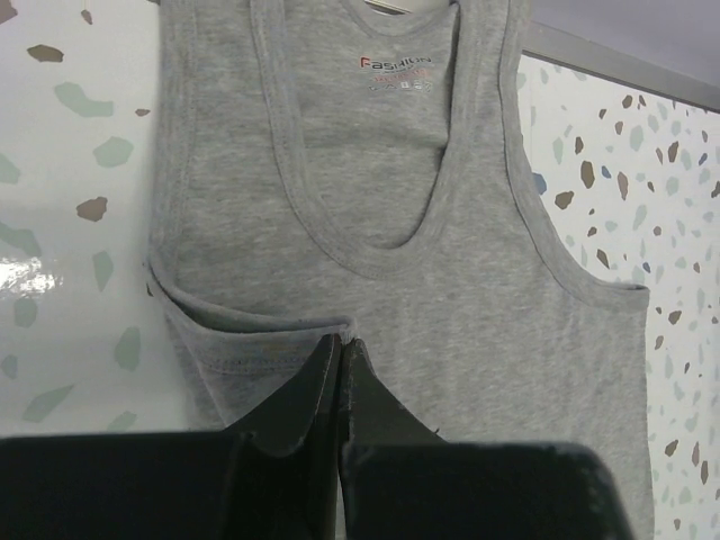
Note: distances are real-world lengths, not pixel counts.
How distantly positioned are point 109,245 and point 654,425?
1.290ft

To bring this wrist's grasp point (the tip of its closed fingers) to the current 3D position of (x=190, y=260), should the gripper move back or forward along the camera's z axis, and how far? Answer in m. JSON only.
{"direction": "forward", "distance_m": 0.035}

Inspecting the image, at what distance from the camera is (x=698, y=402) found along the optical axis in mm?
373

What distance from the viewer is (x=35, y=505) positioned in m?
0.030

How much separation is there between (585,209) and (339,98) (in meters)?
0.190

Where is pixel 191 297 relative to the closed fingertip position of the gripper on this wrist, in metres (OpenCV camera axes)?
(-0.063, -0.015, 0.030)

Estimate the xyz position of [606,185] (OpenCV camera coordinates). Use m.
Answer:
(0.172, -0.063, 0.312)

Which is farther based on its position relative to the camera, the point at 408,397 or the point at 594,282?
the point at 594,282

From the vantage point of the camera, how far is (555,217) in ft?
0.940

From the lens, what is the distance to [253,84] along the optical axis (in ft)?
0.639

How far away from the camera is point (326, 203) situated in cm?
21.2

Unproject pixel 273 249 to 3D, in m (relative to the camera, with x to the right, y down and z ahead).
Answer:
(-0.043, -0.011, 0.200)

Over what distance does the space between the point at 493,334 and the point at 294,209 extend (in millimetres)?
140

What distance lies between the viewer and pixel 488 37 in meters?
0.247

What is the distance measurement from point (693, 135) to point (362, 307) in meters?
0.340

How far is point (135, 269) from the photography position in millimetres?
174

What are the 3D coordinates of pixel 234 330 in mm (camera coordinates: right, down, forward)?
(-55, 24, 183)

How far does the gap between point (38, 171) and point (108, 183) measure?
2.2 centimetres

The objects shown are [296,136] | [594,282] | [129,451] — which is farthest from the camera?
[594,282]

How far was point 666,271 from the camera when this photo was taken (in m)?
0.349

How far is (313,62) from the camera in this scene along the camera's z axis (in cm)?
20.7

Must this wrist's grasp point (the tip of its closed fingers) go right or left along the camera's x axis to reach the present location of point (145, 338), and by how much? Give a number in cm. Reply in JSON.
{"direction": "left", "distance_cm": 8.1}

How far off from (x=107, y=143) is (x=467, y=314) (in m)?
0.194

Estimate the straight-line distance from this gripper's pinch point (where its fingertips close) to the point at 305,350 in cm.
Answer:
3.0

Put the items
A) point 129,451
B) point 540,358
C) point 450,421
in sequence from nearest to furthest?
point 129,451 → point 450,421 → point 540,358

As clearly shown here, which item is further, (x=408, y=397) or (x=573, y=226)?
(x=573, y=226)

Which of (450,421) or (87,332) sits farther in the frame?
(450,421)
